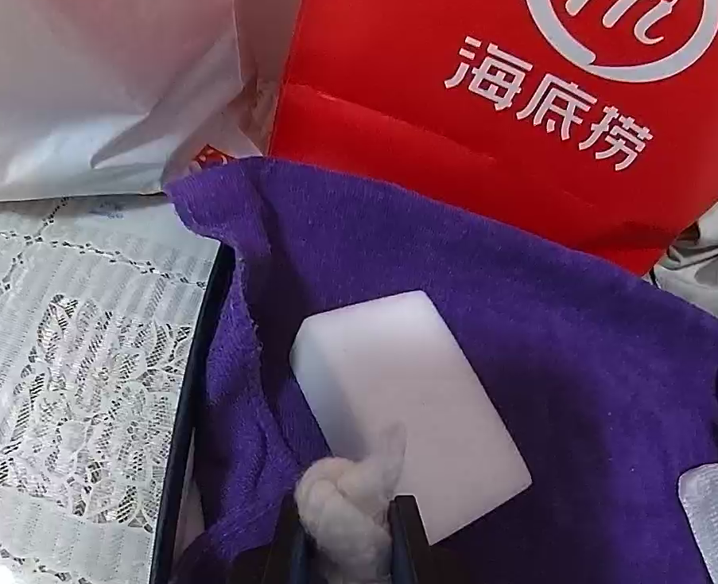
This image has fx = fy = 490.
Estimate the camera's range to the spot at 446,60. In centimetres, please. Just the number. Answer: 19
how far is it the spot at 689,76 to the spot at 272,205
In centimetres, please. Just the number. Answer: 19
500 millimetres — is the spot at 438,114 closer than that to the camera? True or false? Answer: true
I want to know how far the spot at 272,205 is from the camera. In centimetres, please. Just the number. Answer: 19
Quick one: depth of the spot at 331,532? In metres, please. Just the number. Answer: 0.10
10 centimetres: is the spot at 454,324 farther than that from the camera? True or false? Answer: true
